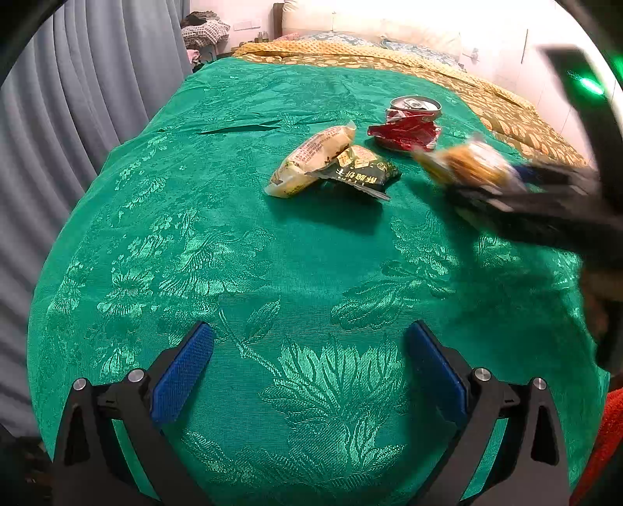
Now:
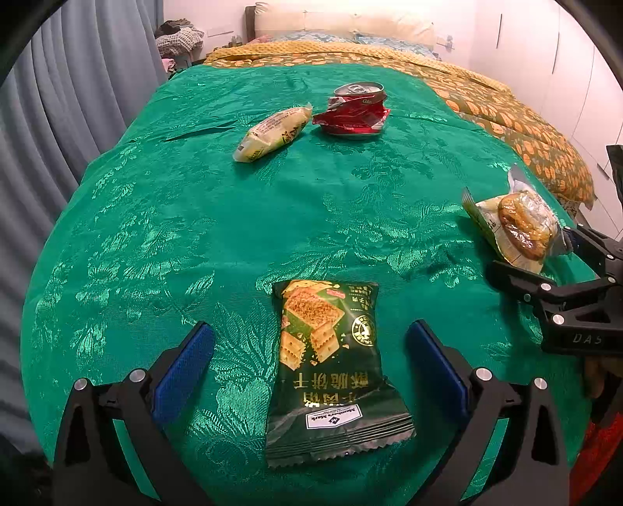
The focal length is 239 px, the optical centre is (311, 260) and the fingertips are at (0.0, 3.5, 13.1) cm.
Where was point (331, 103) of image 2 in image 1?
[389, 116]
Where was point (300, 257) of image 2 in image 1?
[376, 286]
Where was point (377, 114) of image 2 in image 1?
[430, 132]
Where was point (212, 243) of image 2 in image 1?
[272, 262]
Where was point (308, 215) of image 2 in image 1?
[376, 239]
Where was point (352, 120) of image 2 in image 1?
[407, 135]
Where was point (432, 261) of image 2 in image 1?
[492, 296]
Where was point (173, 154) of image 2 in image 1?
[212, 150]
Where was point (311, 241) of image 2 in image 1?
[383, 270]
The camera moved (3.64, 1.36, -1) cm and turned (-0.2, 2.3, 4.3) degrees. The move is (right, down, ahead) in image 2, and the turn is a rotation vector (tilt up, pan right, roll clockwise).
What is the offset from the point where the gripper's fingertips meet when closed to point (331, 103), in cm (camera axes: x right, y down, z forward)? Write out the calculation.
In image 1: (389, 116)
Lens distortion: too large to triangulate
Depth ≈ 20.2 cm
Right of the camera ≈ 2.1 cm
Down from the camera ≈ -15.8 cm
From the fingertips = (right, down, depth) − fingertips = (2.1, -15.8, 20.2) − (0.0, 3.5, 13.1) = (2.1, -19.3, 7.1) cm
If I closed now, would that point be between the fingertips? no
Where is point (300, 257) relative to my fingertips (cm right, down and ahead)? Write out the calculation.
In image 1: (376, 286)
Lens distortion: small
Corrected for the turn = (376, 286) rotated by (0.2, -2.3, -4.3) degrees = (367, 280)
Parallax in x = 367 − 300 = 67 px
Pixels from centre = 367 − 311 = 56 px
Depth = (focal length × move right − pixels from centre × move ahead) / parallax = (239 × 3.64 − 56 × (-1)) / 67 = (869.96 − (-56)) / 67 = 925.96 / 67 = 13.8 cm
Right of the camera = (x − centre x) × depth / focal length = (300 − 311) × 13.8 / 239 = -0.6 cm
Down from the camera = (y − centre y) × depth / focal length = (257 − 260) × 13.8 / 239 = -0.2 cm
From the fingertips = (right, down, depth) − fingertips = (-0.6, -0.2, 13.8) − (0.0, 3.5, 13.1) = (-0.6, -3.7, 0.7) cm
If I closed now, would that point be between the fingertips? no
